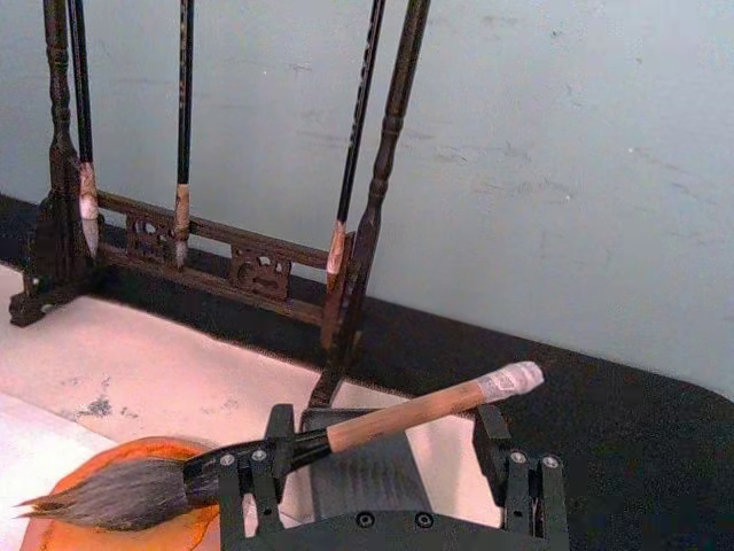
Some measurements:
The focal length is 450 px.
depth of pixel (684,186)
398 mm
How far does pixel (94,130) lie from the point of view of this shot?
527 mm
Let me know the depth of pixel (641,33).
363 mm
